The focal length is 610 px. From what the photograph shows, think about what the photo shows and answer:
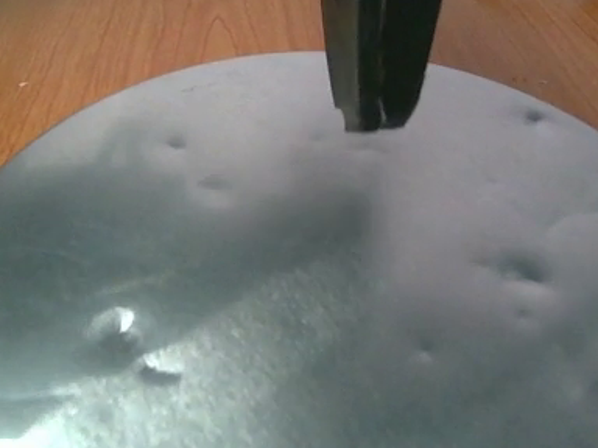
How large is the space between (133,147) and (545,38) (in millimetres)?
295

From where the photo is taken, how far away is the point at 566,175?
71 mm

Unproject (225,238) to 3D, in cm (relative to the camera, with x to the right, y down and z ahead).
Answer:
(-0.8, 0.2, 6.5)

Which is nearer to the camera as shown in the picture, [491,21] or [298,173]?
[298,173]

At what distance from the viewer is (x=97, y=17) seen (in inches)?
12.25

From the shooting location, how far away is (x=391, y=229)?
0.066 meters

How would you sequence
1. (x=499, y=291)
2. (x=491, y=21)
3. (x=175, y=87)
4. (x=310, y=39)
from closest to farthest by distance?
(x=499, y=291)
(x=175, y=87)
(x=310, y=39)
(x=491, y=21)

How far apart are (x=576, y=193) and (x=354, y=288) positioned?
0.030 meters

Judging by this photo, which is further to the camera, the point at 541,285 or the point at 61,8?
the point at 61,8

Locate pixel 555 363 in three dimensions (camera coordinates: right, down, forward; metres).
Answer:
(0.024, 0.013, 0.055)

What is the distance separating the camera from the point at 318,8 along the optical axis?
32.6 centimetres

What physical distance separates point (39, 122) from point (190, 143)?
198 mm

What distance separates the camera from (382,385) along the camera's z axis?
0.177 ft

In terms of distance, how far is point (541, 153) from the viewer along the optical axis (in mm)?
73

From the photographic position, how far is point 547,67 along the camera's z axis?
0.290 metres

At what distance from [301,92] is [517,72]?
0.776 feet

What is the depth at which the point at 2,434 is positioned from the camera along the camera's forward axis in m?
0.051

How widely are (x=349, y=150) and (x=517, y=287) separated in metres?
0.026

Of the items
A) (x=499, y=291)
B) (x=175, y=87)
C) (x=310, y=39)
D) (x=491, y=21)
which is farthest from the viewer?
(x=491, y=21)

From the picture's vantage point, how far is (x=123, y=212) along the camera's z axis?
67 mm

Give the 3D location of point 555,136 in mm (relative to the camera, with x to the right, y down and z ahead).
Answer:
(33, -11, 76)

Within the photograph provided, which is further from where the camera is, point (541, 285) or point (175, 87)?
point (175, 87)

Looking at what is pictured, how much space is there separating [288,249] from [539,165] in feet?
0.107
